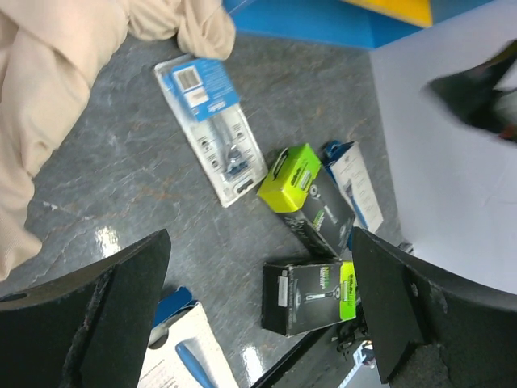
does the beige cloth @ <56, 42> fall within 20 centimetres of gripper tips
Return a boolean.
False

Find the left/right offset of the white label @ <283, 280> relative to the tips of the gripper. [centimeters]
3.0 centimetres to the right

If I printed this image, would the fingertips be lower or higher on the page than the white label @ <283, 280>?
Higher

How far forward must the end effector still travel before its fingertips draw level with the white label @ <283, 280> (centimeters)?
Around 11.0 centimetres

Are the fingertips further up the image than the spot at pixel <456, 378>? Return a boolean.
True

